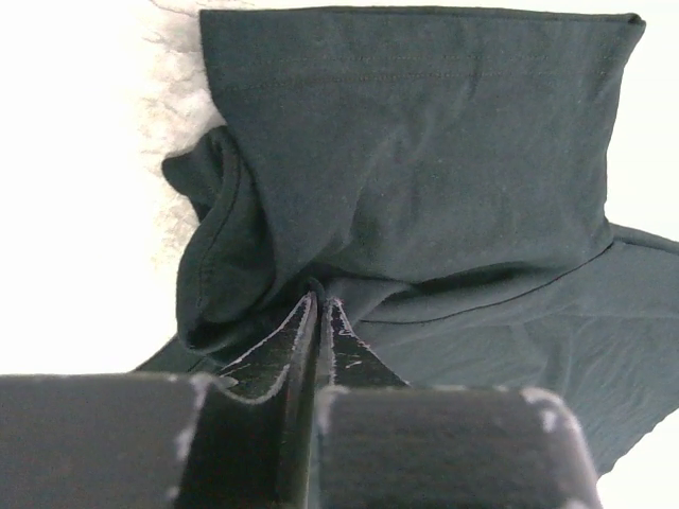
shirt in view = yes
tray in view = no
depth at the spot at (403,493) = 1.1 inches
